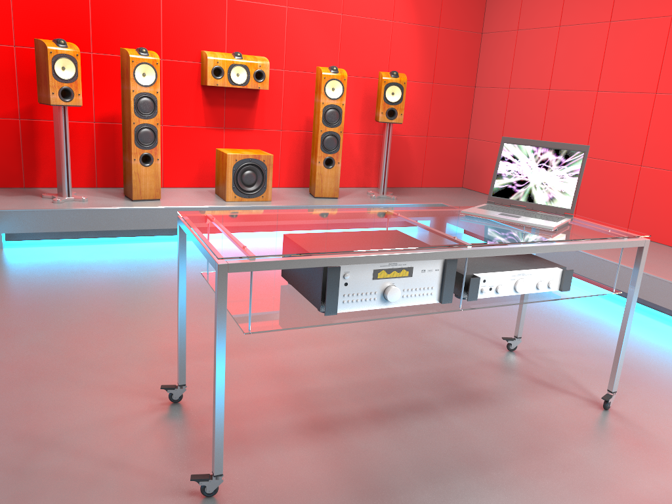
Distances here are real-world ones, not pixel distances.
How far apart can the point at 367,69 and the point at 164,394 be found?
12.8ft

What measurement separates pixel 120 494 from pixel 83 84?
3.56 metres

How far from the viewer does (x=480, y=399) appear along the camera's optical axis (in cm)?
224

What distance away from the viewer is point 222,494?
5.31ft

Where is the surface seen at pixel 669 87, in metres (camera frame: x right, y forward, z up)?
(2.25, 3.92, 1.11)

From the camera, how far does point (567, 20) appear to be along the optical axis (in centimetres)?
468

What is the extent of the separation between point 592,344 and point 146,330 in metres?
2.12

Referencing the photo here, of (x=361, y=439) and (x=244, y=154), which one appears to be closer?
(x=361, y=439)

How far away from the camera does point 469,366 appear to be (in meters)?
2.51

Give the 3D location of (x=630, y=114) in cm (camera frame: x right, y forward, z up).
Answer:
(213, 420, 99)

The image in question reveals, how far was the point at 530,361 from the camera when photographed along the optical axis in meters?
2.61

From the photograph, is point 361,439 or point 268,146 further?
point 268,146

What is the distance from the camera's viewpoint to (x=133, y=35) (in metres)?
4.37

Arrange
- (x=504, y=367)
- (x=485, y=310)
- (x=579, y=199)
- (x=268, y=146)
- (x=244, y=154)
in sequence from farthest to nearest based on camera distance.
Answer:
(x=268, y=146)
(x=579, y=199)
(x=244, y=154)
(x=485, y=310)
(x=504, y=367)

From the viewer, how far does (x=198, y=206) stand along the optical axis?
163 inches

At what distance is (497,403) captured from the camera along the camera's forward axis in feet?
7.27

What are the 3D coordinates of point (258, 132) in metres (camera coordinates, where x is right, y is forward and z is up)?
(-0.66, 4.96, 1.02)

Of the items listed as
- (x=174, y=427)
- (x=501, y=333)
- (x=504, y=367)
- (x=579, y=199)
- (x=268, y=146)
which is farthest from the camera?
(x=268, y=146)

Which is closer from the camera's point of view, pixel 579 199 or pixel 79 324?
pixel 79 324

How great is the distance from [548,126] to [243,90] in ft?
8.46

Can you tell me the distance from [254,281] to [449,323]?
1.39 metres

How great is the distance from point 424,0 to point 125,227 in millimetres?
3343

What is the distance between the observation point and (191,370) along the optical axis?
2301 millimetres
